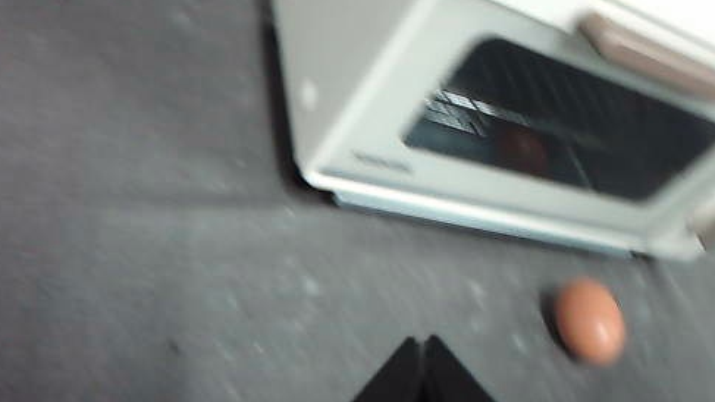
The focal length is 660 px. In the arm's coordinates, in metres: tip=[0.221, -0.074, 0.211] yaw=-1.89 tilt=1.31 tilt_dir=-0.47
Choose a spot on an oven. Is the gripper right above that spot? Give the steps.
Oven: at (370, 19)
Going straight down, the gripper lands: below the picture
Error right in the picture ≈ -0.007 m
Error up in the picture ≈ 0.246 m
Picture right, in the arm's axes = (cos(yaw), sin(yaw)) = (cos(-1.89), sin(-1.89)) = (-0.314, -0.949)
Picture up, in the arm's axes = (-sin(yaw), cos(yaw)) = (0.949, -0.314)
Move = error right × picture right + error up × picture up = -0.007 × (-0.314, -0.949) + 0.246 × (0.949, -0.314) = (0.236, -0.071) m
New position = tip + move = (0.221, -0.074) + (0.236, -0.071) = (0.457, -0.145) m
Distance to move = √(0.236² + (-0.071)²) = 0.246 m
Lined up (within 0.02 m)? 0.246 ≥ 0.02, so no
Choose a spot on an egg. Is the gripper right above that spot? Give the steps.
Egg: at (592, 322)
Going straight down, the gripper lands: below the picture
Error right in the picture ≈ 0.211 m
Error up in the picture ≈ 0.221 m
Picture right, in the arm's axes = (cos(yaw), sin(yaw)) = (cos(-1.89), sin(-1.89)) = (-0.314, -0.949)
Picture up, in the arm's axes = (-sin(yaw), cos(yaw)) = (0.949, -0.314)
Move = error right × picture right + error up × picture up = 0.211 × (-0.314, -0.949) + 0.221 × (0.949, -0.314) = (0.143, -0.270) m
New position = tip + move = (0.221, -0.074) + (0.143, -0.270) = (0.364, -0.344) m
Distance to move = √(0.143² + (-0.270)²) = 0.306 m
Lined up (within 0.02 m)? 0.306 ≥ 0.02, so no
